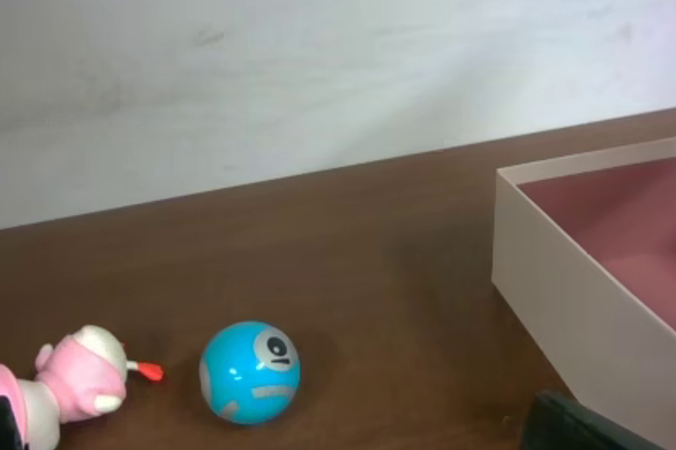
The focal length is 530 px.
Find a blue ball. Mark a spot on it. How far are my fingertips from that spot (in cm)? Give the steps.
Where the fingertips would meet: pixel (272, 422), depth ≈ 9.5 cm
Blue ball: pixel (248, 363), depth ≈ 28.8 cm
Forward = object depth - fingertip depth = 28.8 - 9.5 = 19.3 cm
Right of the fingertips ≈ -1.5 cm
Down from the fingertips ≈ 3.6 cm
Distance = √(forward² + right² + down²) = √(19.3² + (-1.5)² + 3.6²) = 19.7 cm
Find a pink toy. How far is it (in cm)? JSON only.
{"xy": [75, 390], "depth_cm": 32.0}
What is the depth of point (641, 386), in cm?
22.5
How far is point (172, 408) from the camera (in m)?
0.34
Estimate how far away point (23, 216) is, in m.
0.64
